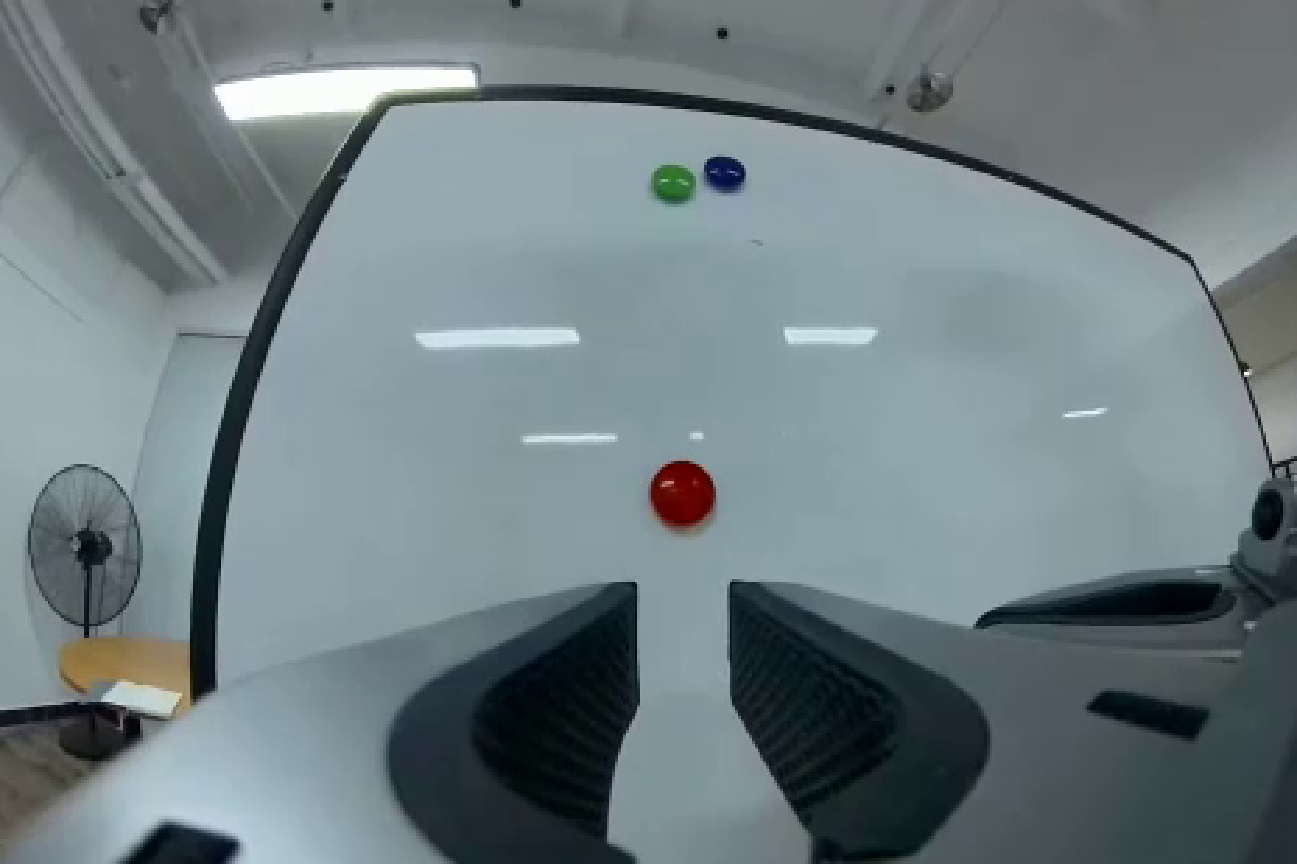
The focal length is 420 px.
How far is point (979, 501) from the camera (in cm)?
22.7
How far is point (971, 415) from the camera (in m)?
0.25
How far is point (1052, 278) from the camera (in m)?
0.34
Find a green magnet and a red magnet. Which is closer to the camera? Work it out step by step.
Green magnet: pixel (675, 180), depth ≈ 26.7 cm
Red magnet: pixel (686, 490), depth ≈ 19.2 cm
Depths: 19.2 < 26.7
Closer: red magnet
